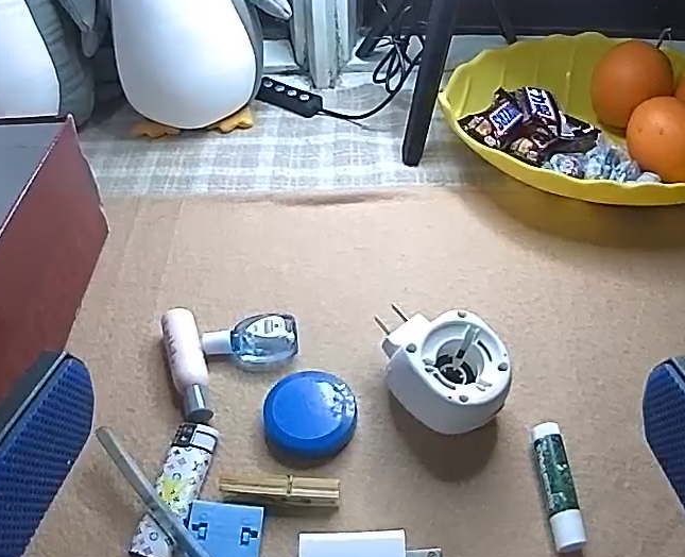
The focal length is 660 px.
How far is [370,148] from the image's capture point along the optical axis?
0.530 metres

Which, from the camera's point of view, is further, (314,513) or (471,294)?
(471,294)

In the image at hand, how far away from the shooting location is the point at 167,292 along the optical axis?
16.96 inches

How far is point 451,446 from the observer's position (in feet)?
1.144

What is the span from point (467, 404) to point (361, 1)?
40.6 cm

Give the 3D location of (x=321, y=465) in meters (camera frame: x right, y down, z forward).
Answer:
(-0.012, 0.101, 0.345)

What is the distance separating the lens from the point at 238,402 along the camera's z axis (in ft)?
1.225

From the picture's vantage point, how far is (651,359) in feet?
1.233

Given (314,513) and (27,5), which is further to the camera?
(27,5)

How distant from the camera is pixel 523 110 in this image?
500 millimetres

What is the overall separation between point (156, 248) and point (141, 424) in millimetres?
144

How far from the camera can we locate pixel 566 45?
544 millimetres

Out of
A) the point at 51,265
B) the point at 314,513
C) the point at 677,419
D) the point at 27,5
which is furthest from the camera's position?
the point at 27,5

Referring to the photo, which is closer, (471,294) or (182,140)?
(471,294)

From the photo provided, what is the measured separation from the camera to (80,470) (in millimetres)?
340

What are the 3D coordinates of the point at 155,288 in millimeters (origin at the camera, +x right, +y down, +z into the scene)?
(-126, 9, 433)

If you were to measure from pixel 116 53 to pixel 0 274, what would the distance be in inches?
10.55

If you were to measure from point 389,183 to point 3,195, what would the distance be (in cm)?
29.5

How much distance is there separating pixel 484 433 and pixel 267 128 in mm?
329

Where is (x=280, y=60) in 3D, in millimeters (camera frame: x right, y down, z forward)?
(-61, -209, 608)

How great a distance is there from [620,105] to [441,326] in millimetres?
288

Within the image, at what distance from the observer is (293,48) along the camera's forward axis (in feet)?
2.005

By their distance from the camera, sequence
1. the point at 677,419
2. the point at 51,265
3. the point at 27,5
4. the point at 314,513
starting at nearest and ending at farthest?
the point at 677,419
the point at 314,513
the point at 51,265
the point at 27,5
